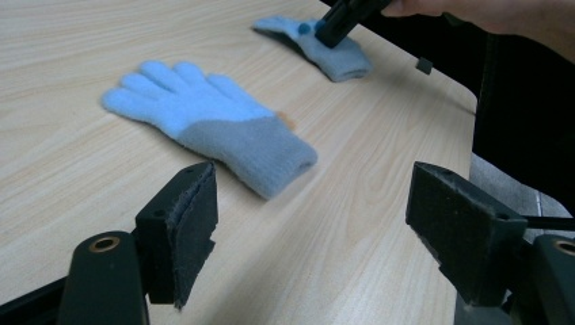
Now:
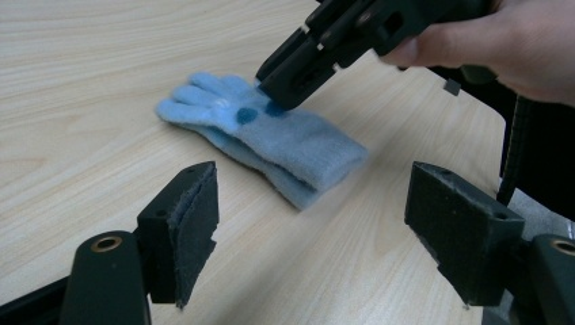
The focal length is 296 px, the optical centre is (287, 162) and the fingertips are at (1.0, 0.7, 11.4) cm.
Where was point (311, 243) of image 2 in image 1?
[279, 235]
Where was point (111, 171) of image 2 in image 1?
[49, 171]
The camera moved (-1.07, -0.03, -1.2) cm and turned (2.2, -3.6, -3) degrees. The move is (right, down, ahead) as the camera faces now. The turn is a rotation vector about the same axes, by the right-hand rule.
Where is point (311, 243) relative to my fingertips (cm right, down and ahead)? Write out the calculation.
Match in image 1: (279, 235)
Lens distortion: small
Without the rotation = (279, 235) rotated by (-2.2, 3.6, 3) degrees = (293, 247)
Parallax in x = 293 - 311 = -18 px
Pixels from centre = 293 - 287 = 6 px
Depth = (focal length * move right - pixels from centre * move ahead) / parallax = (296 * (-1.07) - 6 * (-1.2)) / (-18) = (-316.72 - (-7.2)) / (-18) = -309.52 / (-18) = 17.2 cm
Right of the camera = (x - centre x) * depth / focal length = (311 - 287) * 17.2 / 296 = 1.4 cm
Down from the camera = (y - centre y) * depth / focal length = (243 - 162) * 17.2 / 296 = 4.7 cm
Offset = (right, down, depth) - fingertips = (1.4, 4.7, 17.2) - (1.0, 0.7, 11.4) = (0.4, 4.0, 5.8) cm
Between the fingers? no
